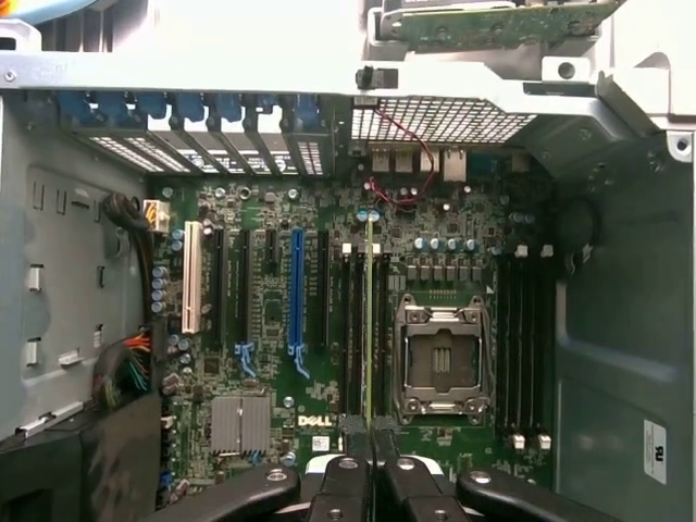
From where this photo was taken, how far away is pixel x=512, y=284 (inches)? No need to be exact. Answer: 14 inches
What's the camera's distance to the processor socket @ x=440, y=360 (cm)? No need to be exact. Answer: 34 centimeters
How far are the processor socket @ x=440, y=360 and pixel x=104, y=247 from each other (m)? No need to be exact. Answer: 0.26 meters
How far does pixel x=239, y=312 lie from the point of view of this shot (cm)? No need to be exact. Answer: 34 centimeters
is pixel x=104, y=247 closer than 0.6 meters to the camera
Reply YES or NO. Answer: YES
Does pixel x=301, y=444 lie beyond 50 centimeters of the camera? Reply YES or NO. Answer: NO
